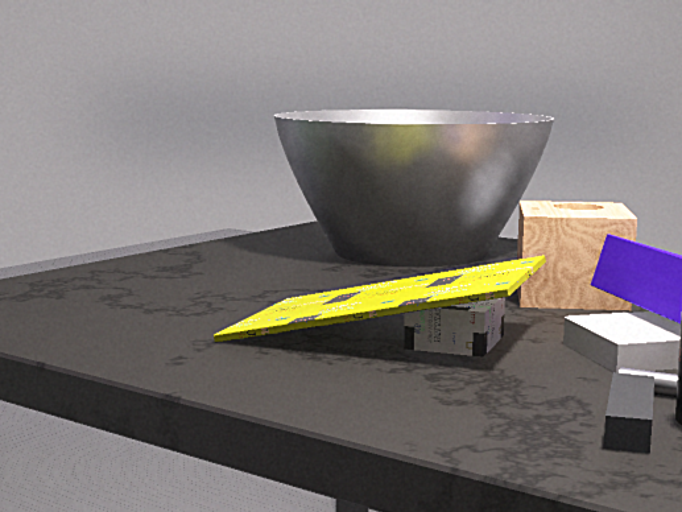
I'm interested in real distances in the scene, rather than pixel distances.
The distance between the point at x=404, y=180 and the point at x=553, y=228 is 5.9 in.
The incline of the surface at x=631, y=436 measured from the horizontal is 90 deg.
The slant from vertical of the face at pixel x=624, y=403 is 90 deg.
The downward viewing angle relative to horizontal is 10 deg.
